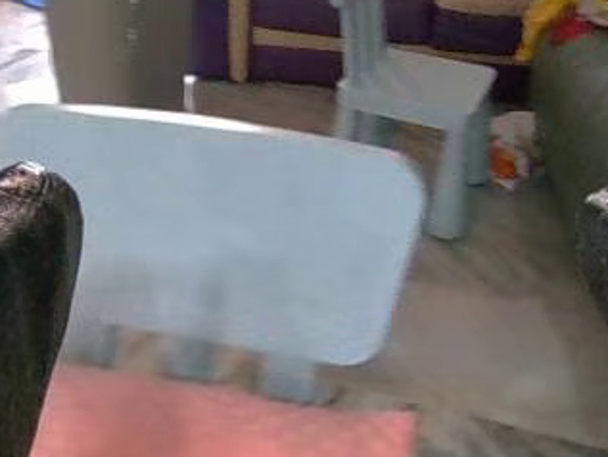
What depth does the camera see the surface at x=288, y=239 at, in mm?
roughly 653 millimetres
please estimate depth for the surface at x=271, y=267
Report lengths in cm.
roughly 66.4 centimetres
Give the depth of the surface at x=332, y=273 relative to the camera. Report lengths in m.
roughly 0.657 metres
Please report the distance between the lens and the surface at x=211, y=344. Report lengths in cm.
roughly 70.5 centimetres
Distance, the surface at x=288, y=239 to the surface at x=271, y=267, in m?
roughly 0.030 metres
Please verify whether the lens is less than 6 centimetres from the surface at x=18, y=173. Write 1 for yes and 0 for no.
0
